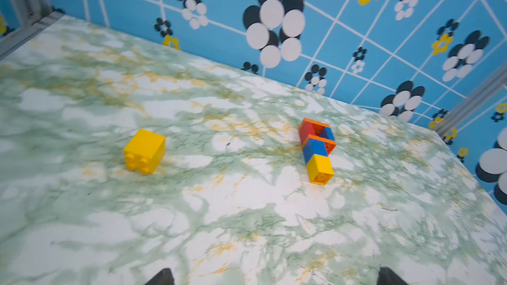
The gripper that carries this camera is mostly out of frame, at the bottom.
How much more must the gripper move forward for its fingers to be level with the yellow lego brick located at (144, 150) in inches? Return JSON.
Answer:
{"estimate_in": 6.9}
Work out how far left or right the yellow lego brick located at (144, 150) is from the claw. Answer in inches. Return JSON. Positive means right.
Answer:
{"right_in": -6.2}
